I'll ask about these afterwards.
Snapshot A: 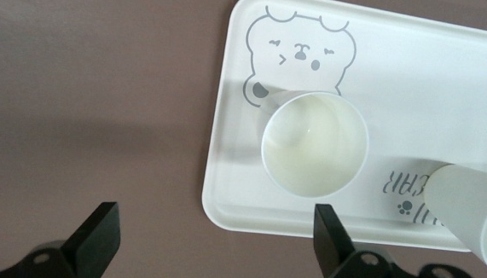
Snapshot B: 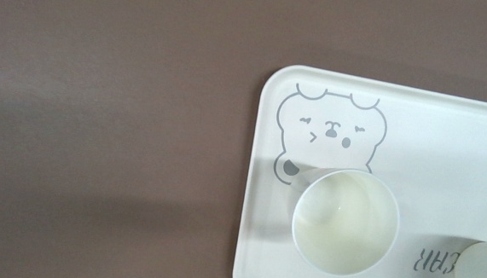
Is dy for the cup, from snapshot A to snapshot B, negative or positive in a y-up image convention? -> negative
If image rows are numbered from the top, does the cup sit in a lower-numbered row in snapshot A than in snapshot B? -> yes
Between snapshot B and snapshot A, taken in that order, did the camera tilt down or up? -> down
